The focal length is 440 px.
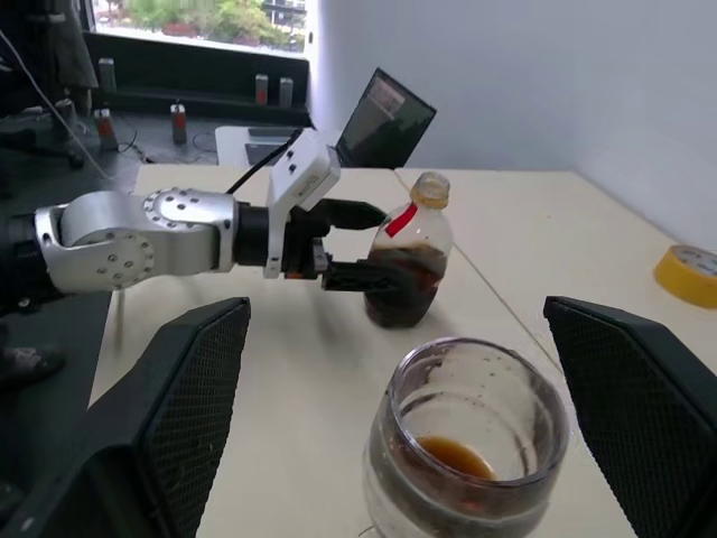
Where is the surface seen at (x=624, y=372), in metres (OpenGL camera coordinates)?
(0.046, -0.017, -0.074)

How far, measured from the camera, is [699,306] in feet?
1.728

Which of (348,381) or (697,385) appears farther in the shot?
(348,381)

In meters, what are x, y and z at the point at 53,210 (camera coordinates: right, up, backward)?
(-0.203, 0.040, -0.298)

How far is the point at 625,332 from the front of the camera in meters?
0.077

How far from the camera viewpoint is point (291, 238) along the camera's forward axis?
343mm

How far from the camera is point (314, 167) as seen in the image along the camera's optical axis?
0.306m

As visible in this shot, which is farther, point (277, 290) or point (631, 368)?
point (277, 290)

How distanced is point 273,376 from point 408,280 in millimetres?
137

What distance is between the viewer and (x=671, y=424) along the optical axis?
2.48 inches

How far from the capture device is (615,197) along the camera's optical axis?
2.473ft

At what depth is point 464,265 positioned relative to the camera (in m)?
0.525

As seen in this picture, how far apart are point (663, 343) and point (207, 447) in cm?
7.9

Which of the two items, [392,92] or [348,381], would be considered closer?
[348,381]

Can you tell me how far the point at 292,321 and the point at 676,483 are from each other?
1.152 ft

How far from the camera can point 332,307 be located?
0.423 meters
